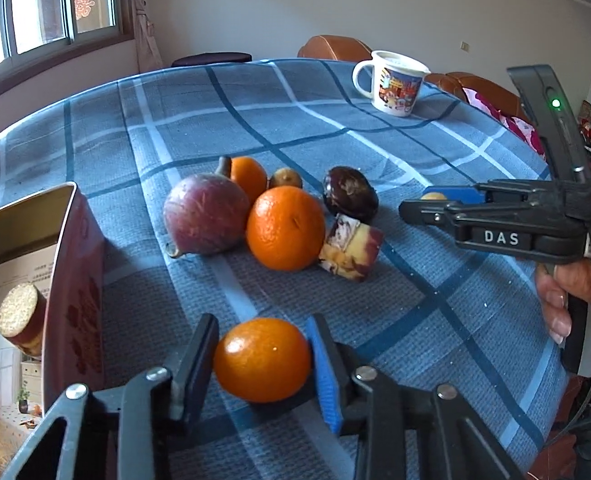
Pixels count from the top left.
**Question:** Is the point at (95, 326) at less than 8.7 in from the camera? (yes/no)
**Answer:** yes

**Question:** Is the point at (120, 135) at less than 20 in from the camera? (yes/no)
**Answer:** yes

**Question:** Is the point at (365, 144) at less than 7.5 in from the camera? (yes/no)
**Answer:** no

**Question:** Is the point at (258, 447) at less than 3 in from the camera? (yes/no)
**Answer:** no

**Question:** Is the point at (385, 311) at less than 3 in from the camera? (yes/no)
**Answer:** no

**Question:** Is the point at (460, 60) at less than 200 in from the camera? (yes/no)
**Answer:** yes

